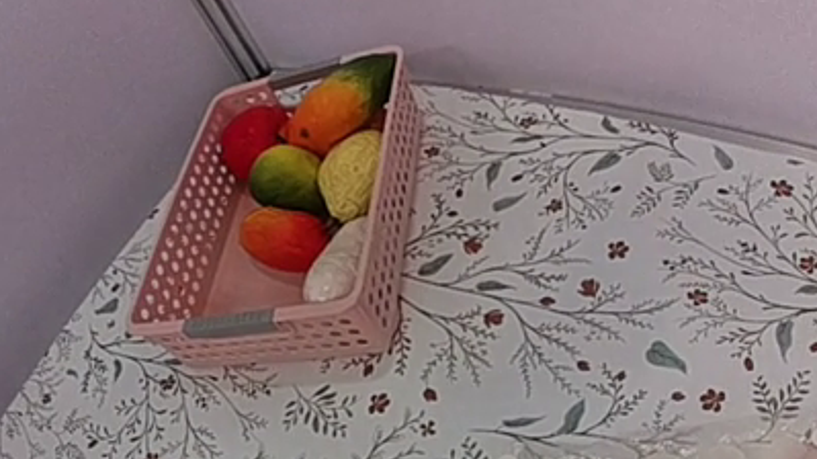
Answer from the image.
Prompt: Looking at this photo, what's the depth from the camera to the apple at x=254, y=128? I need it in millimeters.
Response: About 638 millimeters

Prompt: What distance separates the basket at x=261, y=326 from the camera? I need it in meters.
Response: About 0.485 meters

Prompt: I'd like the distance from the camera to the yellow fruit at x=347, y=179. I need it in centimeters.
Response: About 55.6 centimeters

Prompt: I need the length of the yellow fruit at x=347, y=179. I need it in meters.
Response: About 0.072 meters

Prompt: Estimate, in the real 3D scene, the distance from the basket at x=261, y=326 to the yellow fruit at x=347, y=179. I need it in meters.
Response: About 0.150 meters

